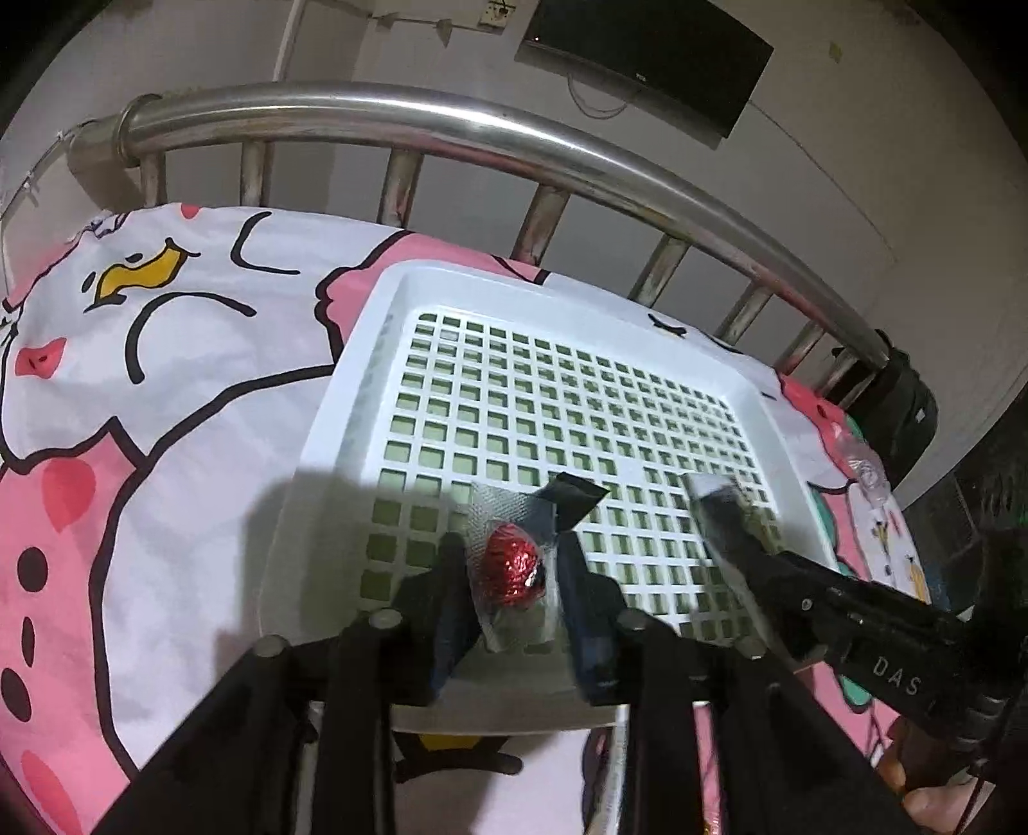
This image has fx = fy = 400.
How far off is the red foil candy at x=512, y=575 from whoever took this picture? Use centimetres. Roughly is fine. 11
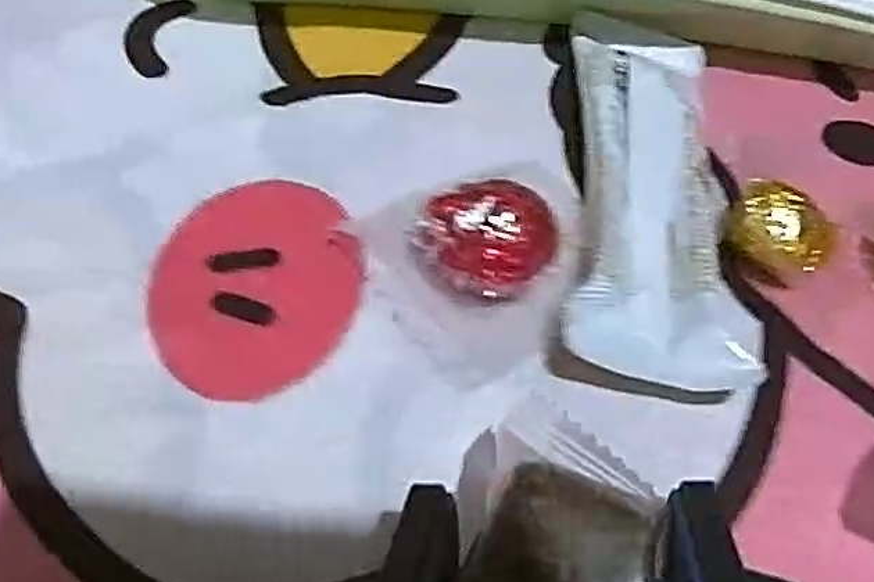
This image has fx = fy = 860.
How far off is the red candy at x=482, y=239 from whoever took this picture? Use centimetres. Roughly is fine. 17
